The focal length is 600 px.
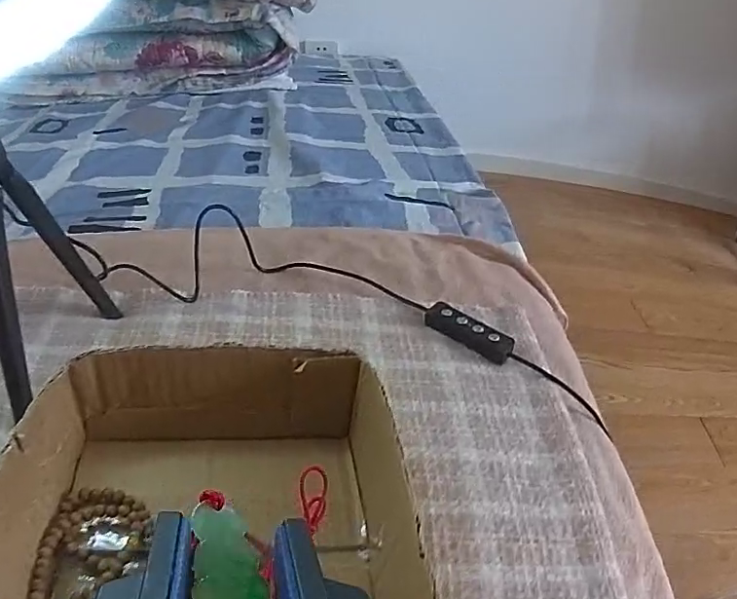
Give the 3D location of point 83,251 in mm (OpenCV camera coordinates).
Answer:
(-253, -48, 495)

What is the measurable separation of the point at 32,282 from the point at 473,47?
139.1cm

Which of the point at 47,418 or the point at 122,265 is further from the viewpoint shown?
the point at 122,265

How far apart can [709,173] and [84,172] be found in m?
1.845

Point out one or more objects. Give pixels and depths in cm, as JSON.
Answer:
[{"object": "green jade pendant", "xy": [231, 571], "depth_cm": 11.1}, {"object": "cardboard box", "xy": [380, 410], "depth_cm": 28.5}]

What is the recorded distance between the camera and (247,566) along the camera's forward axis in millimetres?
112

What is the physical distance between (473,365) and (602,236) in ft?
3.880

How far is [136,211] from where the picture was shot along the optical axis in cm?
60.8

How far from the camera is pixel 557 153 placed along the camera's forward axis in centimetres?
169.9

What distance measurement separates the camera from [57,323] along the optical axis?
0.412m

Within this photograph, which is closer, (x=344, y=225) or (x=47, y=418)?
(x=47, y=418)

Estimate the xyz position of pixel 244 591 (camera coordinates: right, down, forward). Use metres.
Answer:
(-0.023, 0.059, 0.110)

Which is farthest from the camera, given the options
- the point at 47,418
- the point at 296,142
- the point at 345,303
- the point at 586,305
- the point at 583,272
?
the point at 583,272

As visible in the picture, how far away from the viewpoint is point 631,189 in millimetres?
1764

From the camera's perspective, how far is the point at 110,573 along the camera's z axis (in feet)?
0.783

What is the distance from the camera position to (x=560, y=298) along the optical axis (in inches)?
46.10

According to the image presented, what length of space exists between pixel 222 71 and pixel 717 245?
140.0 cm

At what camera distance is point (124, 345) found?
396 millimetres
